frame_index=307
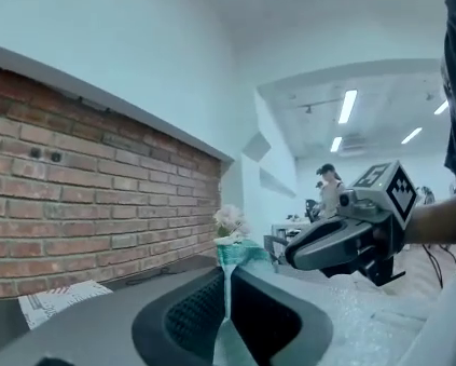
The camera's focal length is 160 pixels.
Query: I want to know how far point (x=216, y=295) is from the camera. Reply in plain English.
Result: That's 0.3 feet.
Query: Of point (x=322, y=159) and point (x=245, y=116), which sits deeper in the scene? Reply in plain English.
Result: Point (x=322, y=159), by depth.
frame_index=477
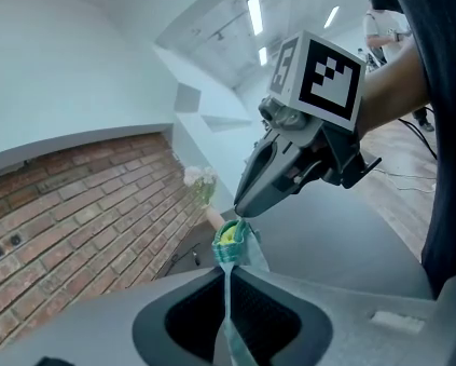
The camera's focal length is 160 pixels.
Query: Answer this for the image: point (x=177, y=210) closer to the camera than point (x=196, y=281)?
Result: nope
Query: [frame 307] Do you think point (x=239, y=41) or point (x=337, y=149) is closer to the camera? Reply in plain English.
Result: Point (x=239, y=41) is closer.
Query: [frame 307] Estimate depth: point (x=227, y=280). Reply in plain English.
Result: Depth: 0.3 feet.
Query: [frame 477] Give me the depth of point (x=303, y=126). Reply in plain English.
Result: 0.4 feet or so.
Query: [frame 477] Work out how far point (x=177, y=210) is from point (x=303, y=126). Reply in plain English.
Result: Roughly 3.0 feet in a straight line.
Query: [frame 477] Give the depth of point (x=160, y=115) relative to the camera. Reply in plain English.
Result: About 3.3 feet from the camera.
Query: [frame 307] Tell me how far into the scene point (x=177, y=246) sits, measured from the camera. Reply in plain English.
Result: Depth: 2.7 feet.
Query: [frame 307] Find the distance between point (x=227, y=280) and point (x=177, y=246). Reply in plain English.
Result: Best guess: 2.7 feet.
